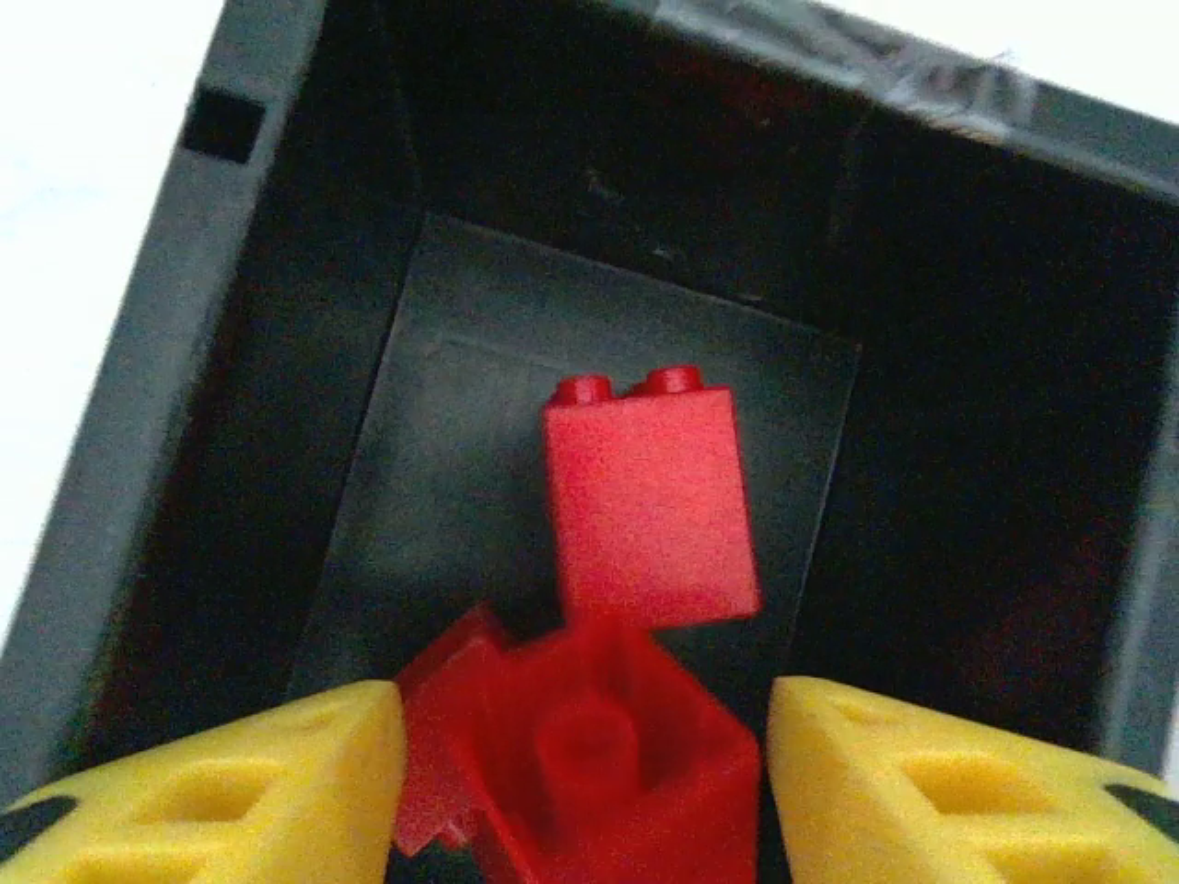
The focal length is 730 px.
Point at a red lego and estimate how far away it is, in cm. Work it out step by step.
Location: (645, 465)
Edges: (551, 510), (743, 487)
Size in pixels = √((743 − 551)² + (510 − 487)²) = 193 px
Real size ≈ 3.2 cm
Depth = focal length × real size ÷ size in pixels = 730 × 3.2 ÷ 193 = 12.1 cm
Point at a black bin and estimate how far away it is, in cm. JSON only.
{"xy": [439, 207], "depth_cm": 14.6}
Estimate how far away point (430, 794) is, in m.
0.107
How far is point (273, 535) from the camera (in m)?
0.107
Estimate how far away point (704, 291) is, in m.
0.153
